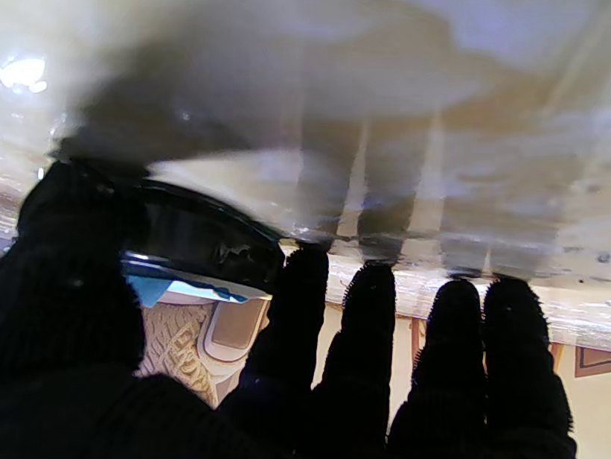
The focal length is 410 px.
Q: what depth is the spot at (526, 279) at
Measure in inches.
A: 5.1
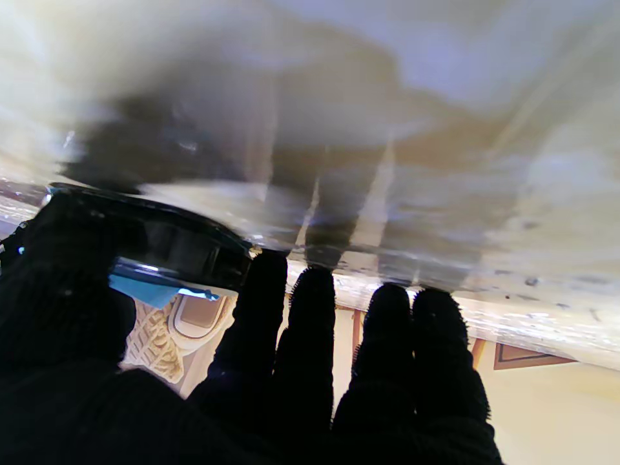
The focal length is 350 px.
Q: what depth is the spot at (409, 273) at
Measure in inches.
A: 4.9
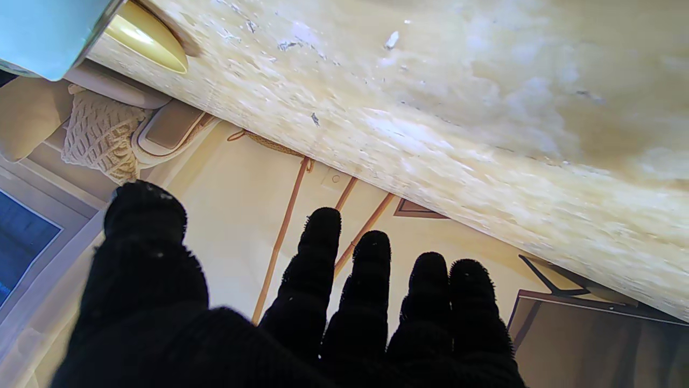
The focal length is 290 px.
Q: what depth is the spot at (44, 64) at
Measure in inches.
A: 4.5
